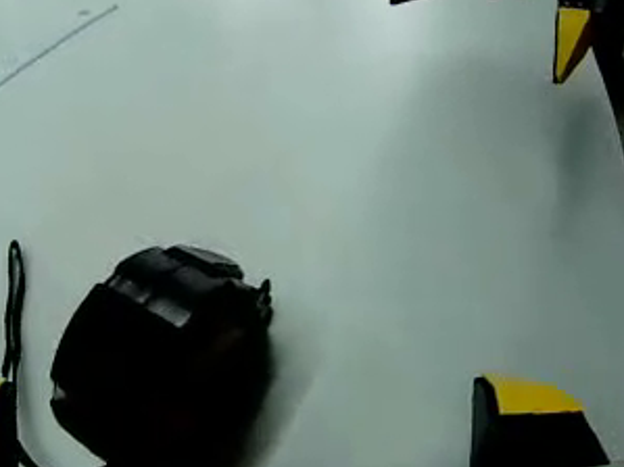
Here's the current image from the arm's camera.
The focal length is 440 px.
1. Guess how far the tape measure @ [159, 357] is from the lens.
128 mm.
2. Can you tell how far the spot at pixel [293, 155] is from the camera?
293 mm.
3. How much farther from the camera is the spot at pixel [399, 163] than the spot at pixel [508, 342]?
79 mm.
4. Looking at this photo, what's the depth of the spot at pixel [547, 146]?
303 mm.
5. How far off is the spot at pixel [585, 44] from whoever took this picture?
233 mm.
